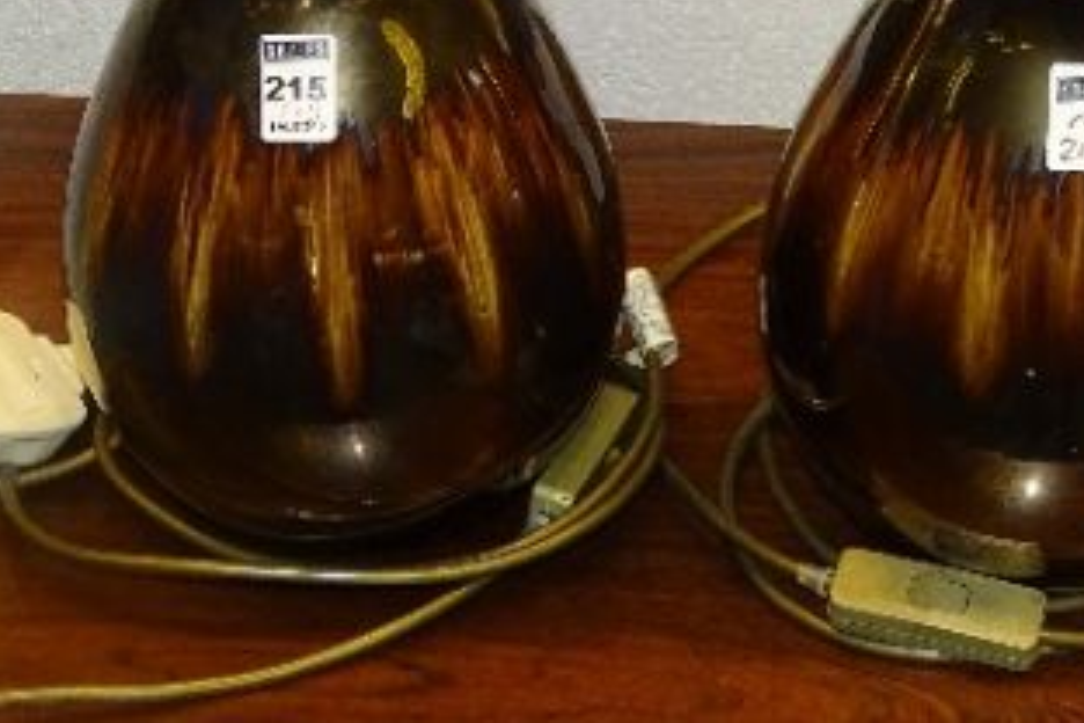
Does the cord switch located at column 936, row 610 have a width larger than 4cm? (yes/no) No
Looking at this picture, how long is the cord switch located at column 936, row 610? Roughly is fine. About 6cm
